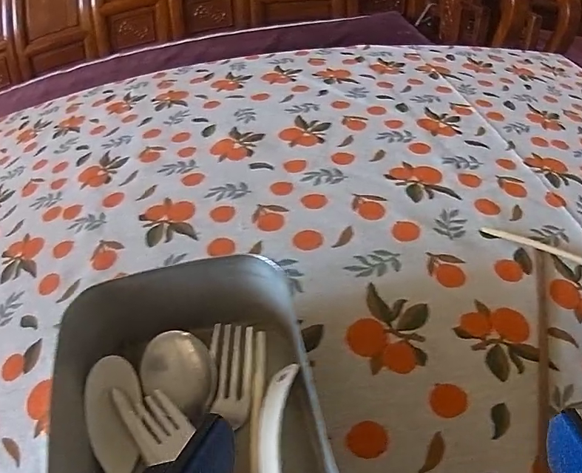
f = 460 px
Range to point <518, 429>? Answer in a sentence.
Along the camera's viewing axis, point <518, 429> is 7.8 inches out.

I'd like to know the distance between point <244, 304> and point <356, 86>. Answer in a sentence.
The vector from point <244, 304> to point <356, 86> has a length of 14.2 inches.

For this photo, is point <63, 93> or point <5, 363> closer to the camera? Answer in a sentence.
In the depth comparison of point <63, 93> and point <5, 363>, the closer one is point <5, 363>.

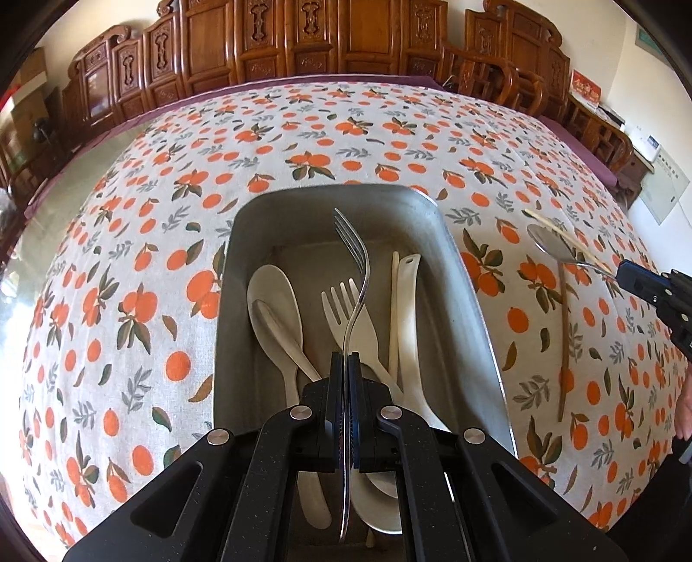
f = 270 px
Range to point <145, 420>? Answer in a sentence.
Along the camera's viewing axis, point <145, 420> is 5.0 inches out.

I'd like to know the distance between point <163, 102> and point <246, 339>. Answer in a sentence.
The vector from point <163, 102> to point <246, 339> has a length of 55.3 inches.

For this photo, is point <504, 174> or point <500, 323> closer to the camera? Answer in a sentence.
In the depth comparison of point <504, 174> and point <500, 323>, the closer one is point <500, 323>.

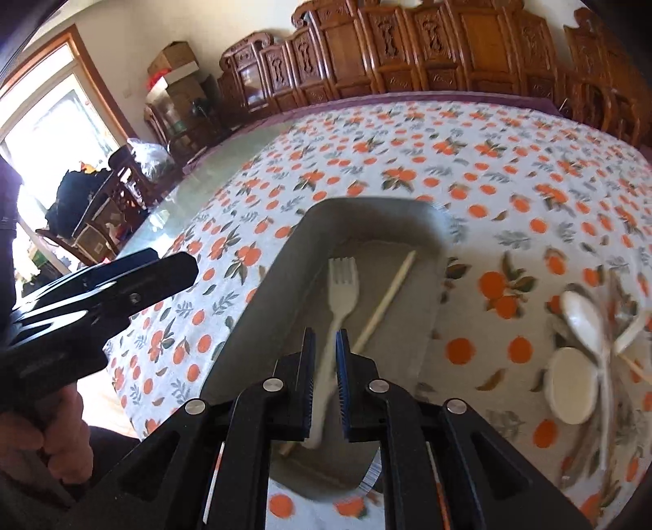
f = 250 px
Range to point <286, 414>? Answer in a sentence.
Along the camera's viewing axis, point <286, 414> is 2.8 inches out.

I'd like to know the distance between point <283, 262> and point <177, 200>. Answer in a sentence.
The vector from point <283, 262> to point <177, 200> has a length of 22.7 inches.

For this photo, is point <355, 291> or point <376, 360> closer to the camera? Answer in a sentence.
In the depth comparison of point <355, 291> and point <376, 360>, the closer one is point <376, 360>.

